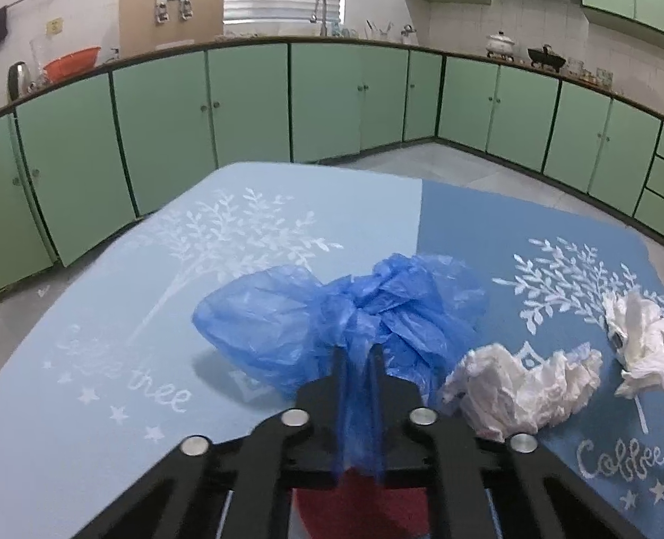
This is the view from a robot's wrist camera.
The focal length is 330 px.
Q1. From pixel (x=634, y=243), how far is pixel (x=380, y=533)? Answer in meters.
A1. roughly 0.436 m

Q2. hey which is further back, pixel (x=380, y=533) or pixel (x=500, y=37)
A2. pixel (x=500, y=37)

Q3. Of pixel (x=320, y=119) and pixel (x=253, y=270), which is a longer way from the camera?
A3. pixel (x=320, y=119)

